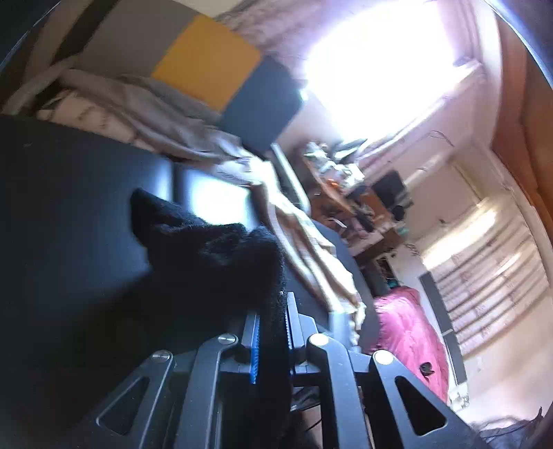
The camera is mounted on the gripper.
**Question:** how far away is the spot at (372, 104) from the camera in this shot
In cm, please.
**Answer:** Somewhere near 129.0 centimeters.

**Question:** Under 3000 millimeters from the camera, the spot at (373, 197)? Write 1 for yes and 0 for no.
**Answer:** 1

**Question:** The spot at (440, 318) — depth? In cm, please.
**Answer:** Roughly 213.6 centimeters.

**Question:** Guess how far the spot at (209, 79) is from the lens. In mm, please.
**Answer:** Approximately 687 millimeters.

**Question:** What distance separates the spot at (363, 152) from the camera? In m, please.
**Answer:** 1.625 meters or so.

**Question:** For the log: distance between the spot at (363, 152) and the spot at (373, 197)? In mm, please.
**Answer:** That's roughly 774 millimeters.

